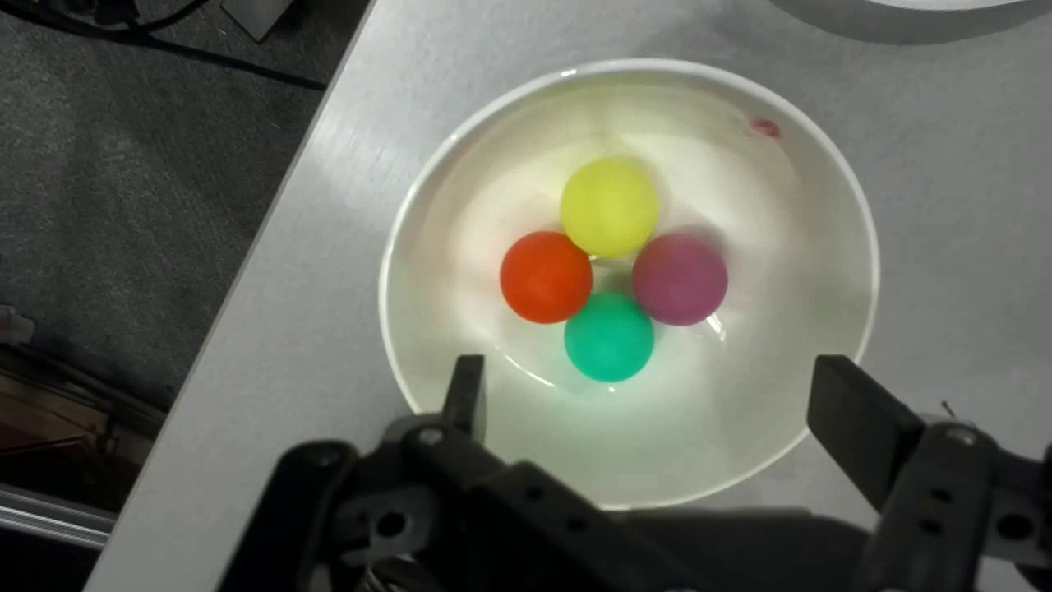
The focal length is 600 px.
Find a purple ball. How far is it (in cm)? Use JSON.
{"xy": [679, 278], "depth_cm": 24.4}
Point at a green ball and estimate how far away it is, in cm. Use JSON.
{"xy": [609, 338], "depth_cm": 25.4}
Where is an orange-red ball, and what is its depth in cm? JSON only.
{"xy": [546, 278], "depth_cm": 24.5}
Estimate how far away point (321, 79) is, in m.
0.99
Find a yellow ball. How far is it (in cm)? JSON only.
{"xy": [609, 208], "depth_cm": 23.2}
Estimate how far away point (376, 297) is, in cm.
29.7
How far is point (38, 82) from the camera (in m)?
1.00
